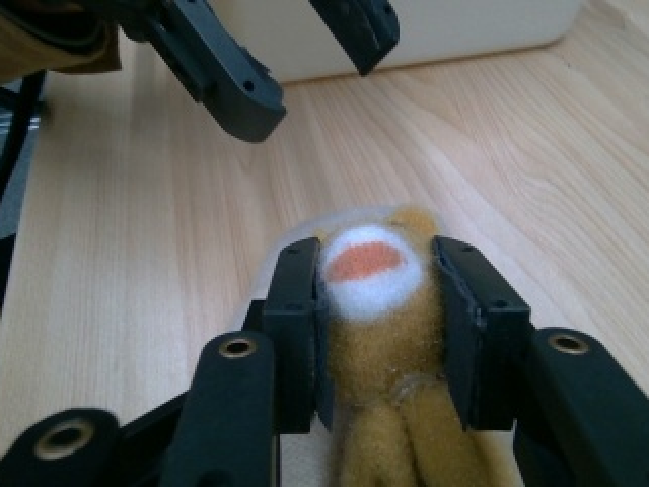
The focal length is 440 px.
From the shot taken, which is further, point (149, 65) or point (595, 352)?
point (149, 65)

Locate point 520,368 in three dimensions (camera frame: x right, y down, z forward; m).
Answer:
(0.032, 0.020, 0.070)

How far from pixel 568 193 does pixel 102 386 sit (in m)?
0.246

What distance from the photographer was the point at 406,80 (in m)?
0.294

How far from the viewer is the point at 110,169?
25.9cm

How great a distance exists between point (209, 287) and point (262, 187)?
0.065m

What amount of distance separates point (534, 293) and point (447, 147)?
0.101m

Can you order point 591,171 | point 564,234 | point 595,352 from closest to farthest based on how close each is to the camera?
point 595,352
point 564,234
point 591,171

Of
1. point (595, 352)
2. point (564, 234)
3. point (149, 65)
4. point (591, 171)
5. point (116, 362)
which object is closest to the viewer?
point (595, 352)

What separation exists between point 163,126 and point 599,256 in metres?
0.257

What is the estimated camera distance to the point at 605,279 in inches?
7.99

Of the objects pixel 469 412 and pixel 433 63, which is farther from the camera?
pixel 433 63

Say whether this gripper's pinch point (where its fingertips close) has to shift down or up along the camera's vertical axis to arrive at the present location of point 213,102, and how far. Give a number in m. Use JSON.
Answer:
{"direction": "up", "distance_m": 0.047}

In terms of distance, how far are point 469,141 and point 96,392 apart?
23.1 centimetres

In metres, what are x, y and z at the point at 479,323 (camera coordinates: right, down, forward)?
(0.025, 0.013, 0.070)

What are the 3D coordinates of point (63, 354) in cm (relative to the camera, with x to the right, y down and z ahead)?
(-11.5, 4.9, 19.7)

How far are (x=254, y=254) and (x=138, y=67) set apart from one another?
0.186m

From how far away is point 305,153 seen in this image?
26.0 centimetres

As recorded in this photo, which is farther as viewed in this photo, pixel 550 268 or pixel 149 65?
pixel 149 65

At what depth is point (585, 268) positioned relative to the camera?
0.207 m

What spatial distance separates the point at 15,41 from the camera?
217mm

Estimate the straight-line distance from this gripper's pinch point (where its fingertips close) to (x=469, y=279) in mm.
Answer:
36

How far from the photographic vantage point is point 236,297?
0.683 ft

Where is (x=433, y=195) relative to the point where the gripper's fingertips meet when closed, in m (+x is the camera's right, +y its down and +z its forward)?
(0.046, -0.032, 0.124)

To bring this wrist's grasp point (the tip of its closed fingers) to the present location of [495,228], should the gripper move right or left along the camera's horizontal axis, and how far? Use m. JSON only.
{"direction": "right", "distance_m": 0.075}

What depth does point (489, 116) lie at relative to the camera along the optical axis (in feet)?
0.889

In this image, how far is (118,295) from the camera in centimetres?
21.2
